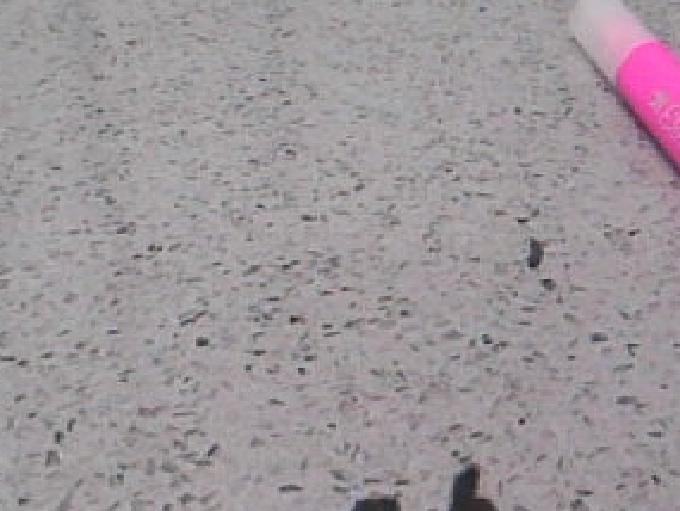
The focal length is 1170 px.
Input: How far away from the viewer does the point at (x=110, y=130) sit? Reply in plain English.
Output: Around 29.2 centimeters.
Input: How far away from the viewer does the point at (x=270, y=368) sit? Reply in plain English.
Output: Around 21.5 centimeters.
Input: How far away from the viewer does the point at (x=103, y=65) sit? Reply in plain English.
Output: Around 32.3 centimeters.
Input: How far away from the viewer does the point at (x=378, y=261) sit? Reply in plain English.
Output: Around 24.1 centimeters.
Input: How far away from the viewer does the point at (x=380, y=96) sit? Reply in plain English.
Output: Around 30.1 centimeters.
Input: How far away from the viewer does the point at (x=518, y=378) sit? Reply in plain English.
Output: Around 20.8 centimeters.
